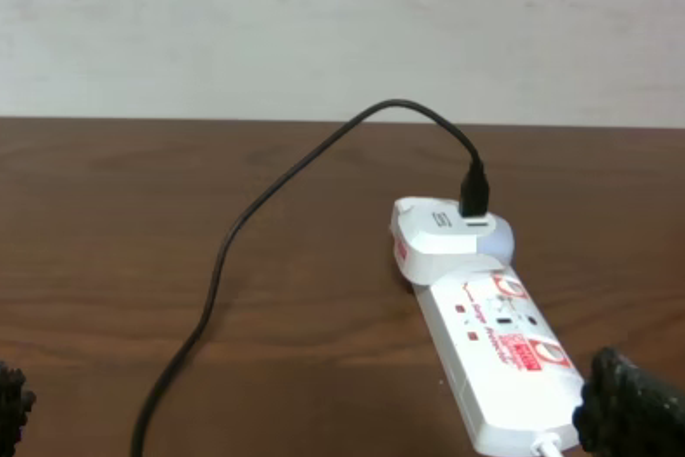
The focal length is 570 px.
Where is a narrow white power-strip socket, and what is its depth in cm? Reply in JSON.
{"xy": [515, 381], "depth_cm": 27.9}
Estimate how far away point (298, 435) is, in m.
0.275
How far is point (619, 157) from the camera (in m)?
0.549
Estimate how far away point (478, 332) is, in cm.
30.8
